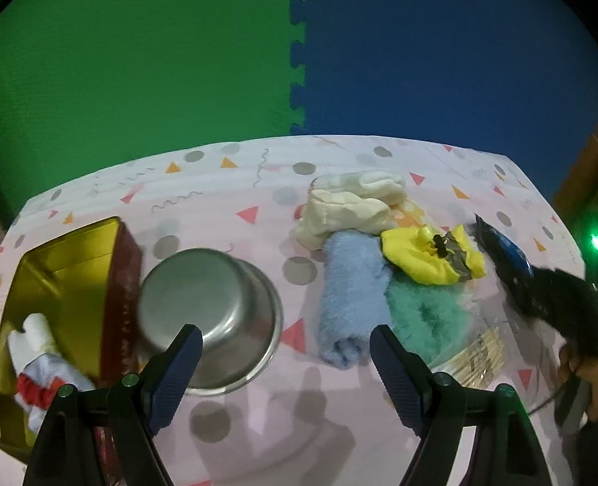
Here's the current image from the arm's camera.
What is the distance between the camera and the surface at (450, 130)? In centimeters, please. 41.1cm.
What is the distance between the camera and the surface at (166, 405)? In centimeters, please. 6.3cm.
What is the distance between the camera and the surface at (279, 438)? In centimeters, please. 13.3cm.
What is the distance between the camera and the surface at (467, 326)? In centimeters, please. 16.1cm.
